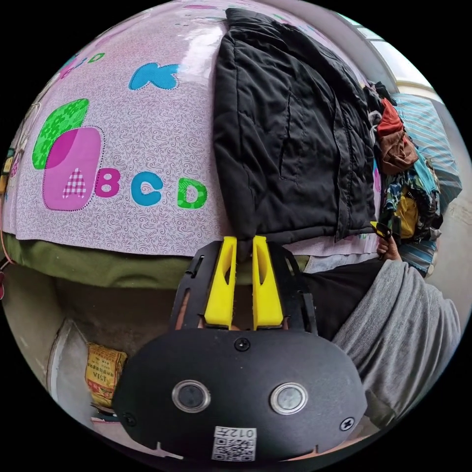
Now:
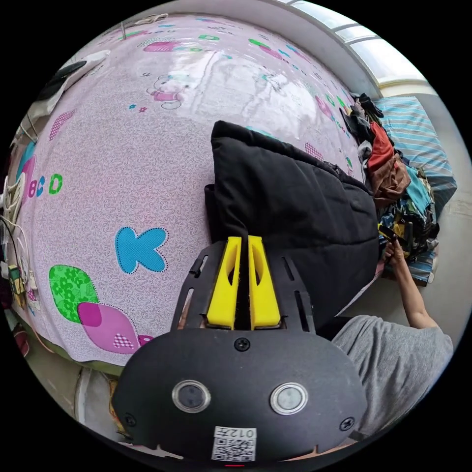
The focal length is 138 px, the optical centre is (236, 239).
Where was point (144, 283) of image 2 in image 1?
[144, 99]
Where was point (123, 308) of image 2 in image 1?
[103, 128]
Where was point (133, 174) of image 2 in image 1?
out of view
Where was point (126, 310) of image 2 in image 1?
[105, 130]
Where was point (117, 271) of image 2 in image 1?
[123, 90]
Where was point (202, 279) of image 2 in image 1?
on the gripper
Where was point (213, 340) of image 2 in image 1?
on the gripper
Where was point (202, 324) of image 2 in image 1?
on the gripper
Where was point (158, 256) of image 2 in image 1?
[172, 80]
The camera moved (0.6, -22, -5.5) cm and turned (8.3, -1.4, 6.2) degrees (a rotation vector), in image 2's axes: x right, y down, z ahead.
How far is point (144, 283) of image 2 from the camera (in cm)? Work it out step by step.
In image 1: (144, 99)
Lens distortion: too large to triangulate
Depth ≈ 17.7 cm
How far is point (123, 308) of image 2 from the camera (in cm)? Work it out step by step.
In image 1: (103, 128)
Lens distortion: too large to triangulate
Depth ≈ 16.1 cm
